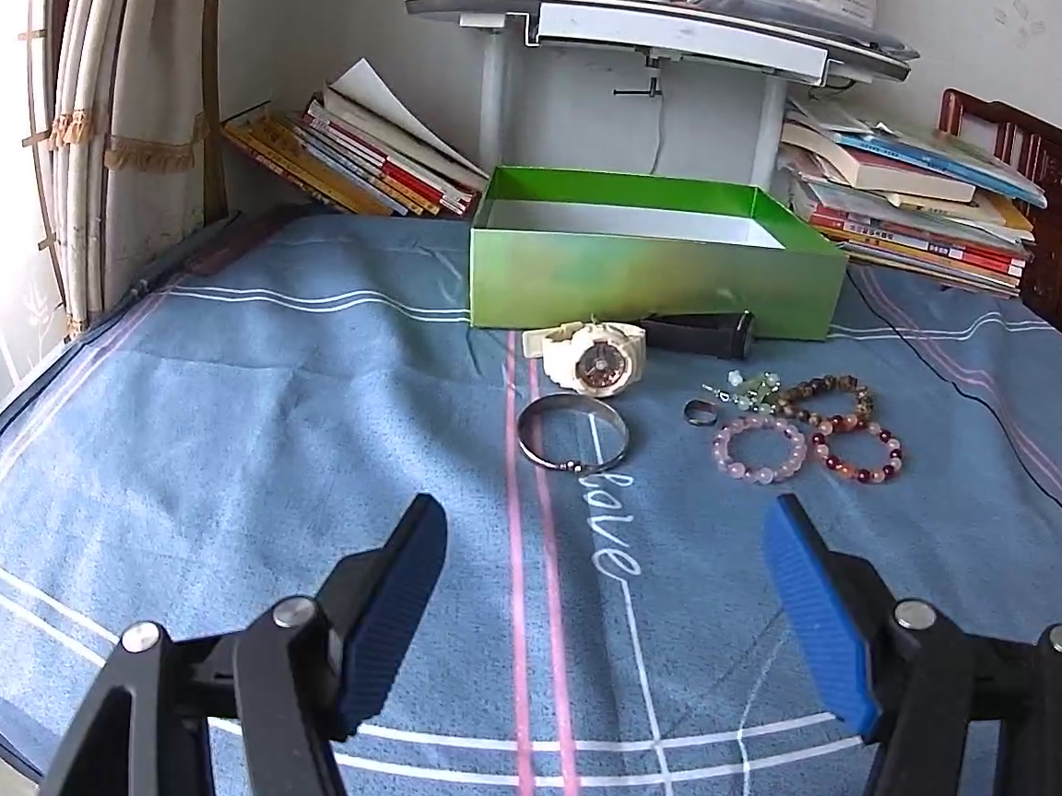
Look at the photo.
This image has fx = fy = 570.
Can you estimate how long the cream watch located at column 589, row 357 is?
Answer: 2.4 inches.
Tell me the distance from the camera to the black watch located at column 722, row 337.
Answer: 14.7 inches.
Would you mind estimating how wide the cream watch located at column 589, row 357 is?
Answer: 1.6 inches.
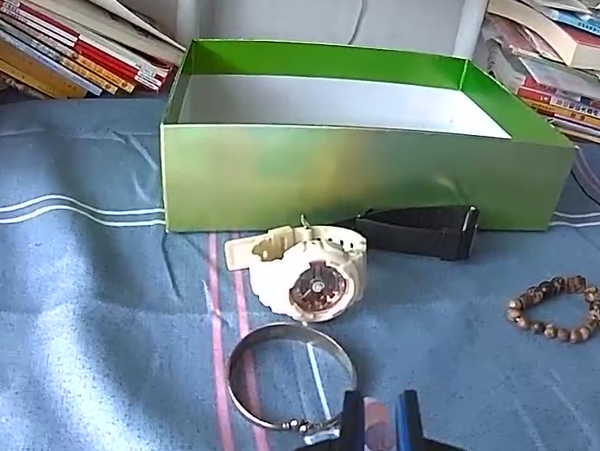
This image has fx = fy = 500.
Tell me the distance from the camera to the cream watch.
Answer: 9.3 inches.
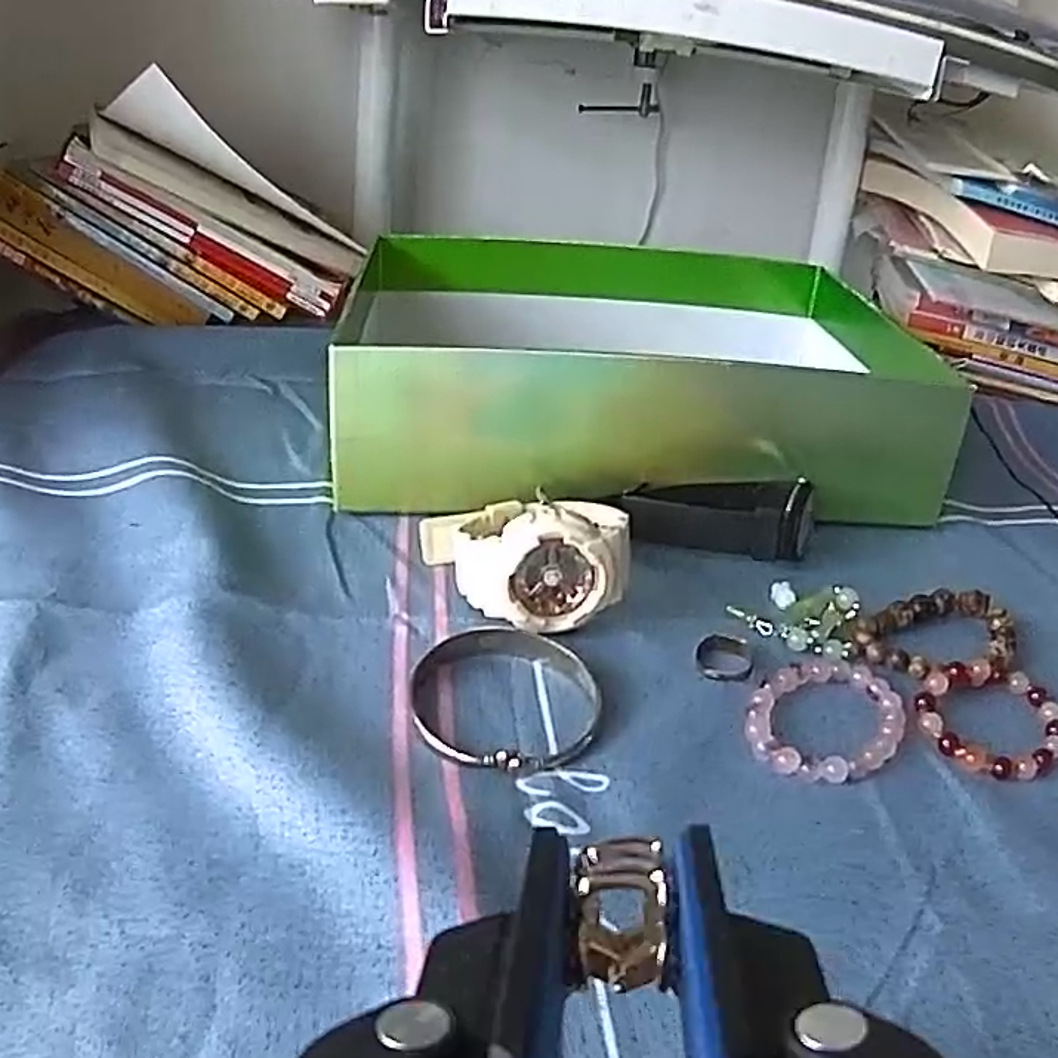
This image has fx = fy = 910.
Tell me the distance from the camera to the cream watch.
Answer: 11.9 inches.
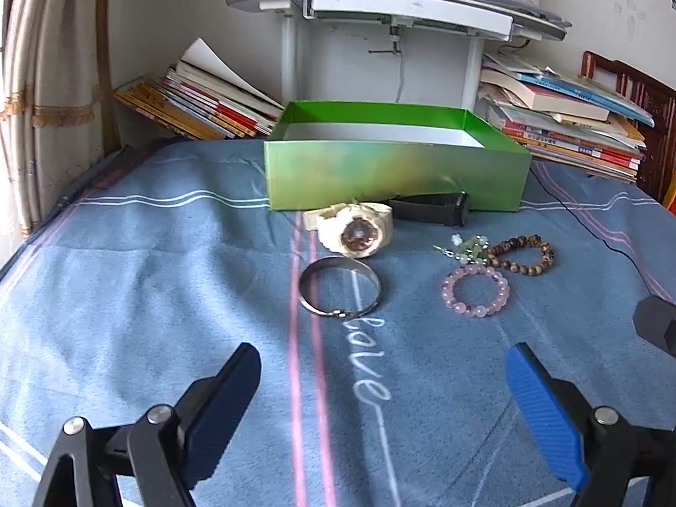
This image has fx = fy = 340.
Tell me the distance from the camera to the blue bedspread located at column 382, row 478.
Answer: 5.3 inches.
